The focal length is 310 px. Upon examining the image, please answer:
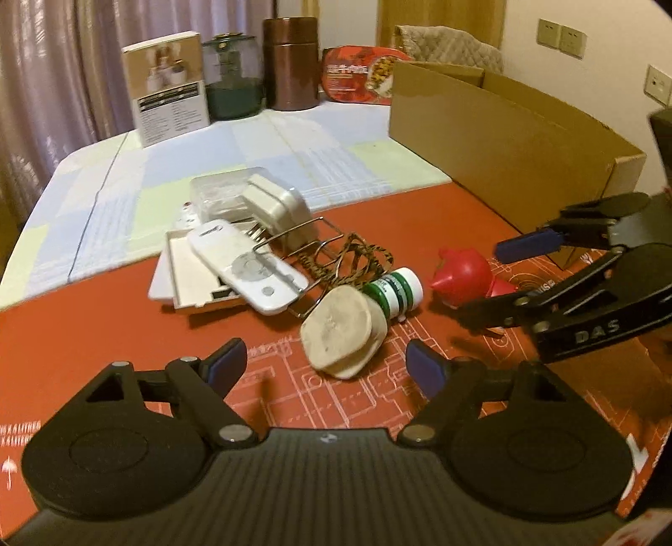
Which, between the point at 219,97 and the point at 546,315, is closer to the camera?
the point at 546,315

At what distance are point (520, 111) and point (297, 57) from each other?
428mm

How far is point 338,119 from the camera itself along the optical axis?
0.52 metres

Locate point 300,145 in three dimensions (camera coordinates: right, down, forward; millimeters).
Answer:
(-41, -179, 435)

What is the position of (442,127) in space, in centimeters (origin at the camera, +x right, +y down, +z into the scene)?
(14.4, -17.8, 35.4)

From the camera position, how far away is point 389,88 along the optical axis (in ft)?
1.90

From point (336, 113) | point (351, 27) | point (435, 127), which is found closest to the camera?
point (435, 127)

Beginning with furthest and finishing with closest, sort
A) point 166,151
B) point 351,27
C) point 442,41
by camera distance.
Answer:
point 351,27 > point 442,41 > point 166,151

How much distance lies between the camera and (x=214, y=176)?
11.80 inches

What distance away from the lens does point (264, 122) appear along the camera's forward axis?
507mm

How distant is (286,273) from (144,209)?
0.738ft

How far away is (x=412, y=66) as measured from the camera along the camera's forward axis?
13.86 inches

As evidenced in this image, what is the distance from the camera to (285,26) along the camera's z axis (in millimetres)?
444

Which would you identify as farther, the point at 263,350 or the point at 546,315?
the point at 263,350

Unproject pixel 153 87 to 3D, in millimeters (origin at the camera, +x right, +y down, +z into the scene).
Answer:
(-289, -298, 398)

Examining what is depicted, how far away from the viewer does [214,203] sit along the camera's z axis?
0.27 m

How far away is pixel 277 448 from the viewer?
0.06 meters

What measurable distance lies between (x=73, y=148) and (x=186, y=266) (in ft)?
4.74

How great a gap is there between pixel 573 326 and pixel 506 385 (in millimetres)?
51

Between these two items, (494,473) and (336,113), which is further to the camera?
(336,113)

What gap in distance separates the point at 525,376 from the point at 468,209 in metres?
0.29

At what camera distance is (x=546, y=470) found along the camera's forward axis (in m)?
0.04

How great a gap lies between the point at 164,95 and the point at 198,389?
1.730ft
